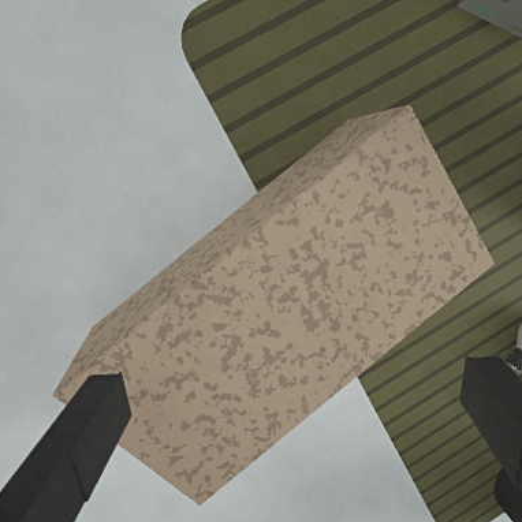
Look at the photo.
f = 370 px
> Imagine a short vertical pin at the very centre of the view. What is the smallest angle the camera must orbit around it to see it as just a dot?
18 degrees.
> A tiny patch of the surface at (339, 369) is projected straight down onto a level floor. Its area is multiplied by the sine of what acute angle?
90 degrees.
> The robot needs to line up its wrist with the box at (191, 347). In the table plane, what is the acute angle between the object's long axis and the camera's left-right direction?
38 degrees.
